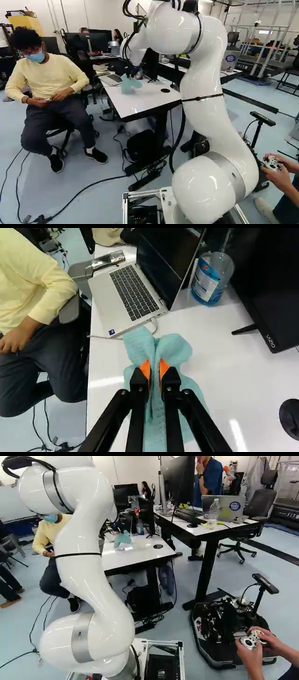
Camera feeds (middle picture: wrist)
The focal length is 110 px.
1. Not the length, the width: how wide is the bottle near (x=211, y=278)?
Roughly 97 millimetres.
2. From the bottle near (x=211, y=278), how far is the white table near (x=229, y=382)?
Roughly 280 millimetres.
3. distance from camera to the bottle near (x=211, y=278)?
Roughly 303 millimetres.
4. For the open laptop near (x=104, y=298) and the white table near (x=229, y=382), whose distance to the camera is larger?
The open laptop.
